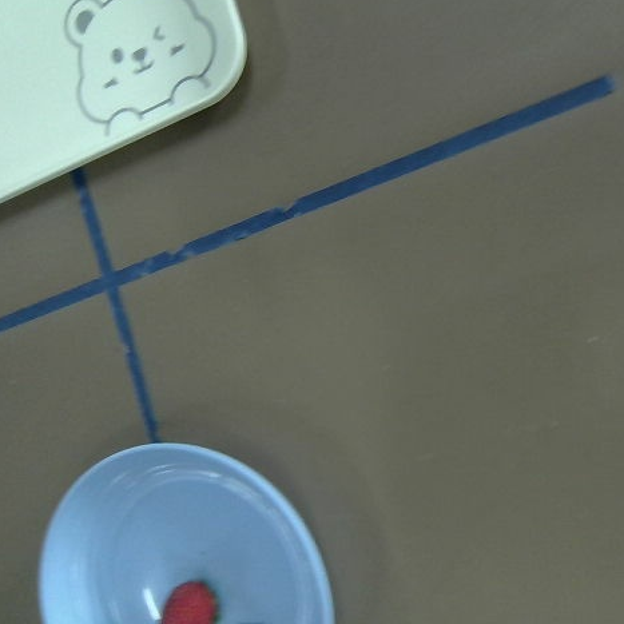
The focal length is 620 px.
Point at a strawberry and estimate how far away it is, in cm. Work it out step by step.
Pixel: (191, 604)
Endpoints: (166, 602), (217, 602)
Span in the image = 217 - 166 = 51 px
Actual span ≈ 3.0 cm
Distance from the camera = focal length · actual span / span in the image = 620 · 3.0 / 51 = 36.5 cm
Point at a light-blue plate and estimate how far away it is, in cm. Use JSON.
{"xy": [162, 516], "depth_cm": 39.6}
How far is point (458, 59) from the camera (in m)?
0.340
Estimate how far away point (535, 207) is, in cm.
33.4
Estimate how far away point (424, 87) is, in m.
0.345
